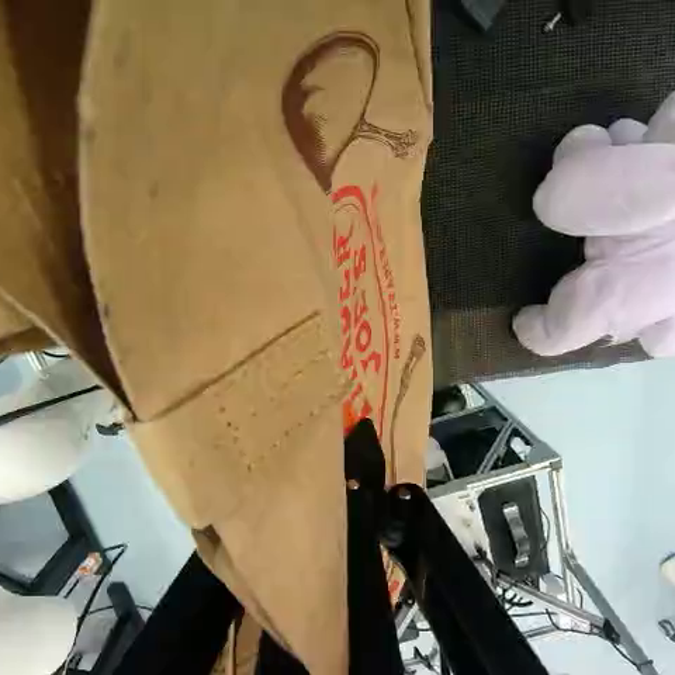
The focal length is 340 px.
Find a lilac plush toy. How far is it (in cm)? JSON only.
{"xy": [639, 189], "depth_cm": 29.2}
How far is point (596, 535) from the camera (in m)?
1.44
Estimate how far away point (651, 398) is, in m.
1.24
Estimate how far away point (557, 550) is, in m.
0.77
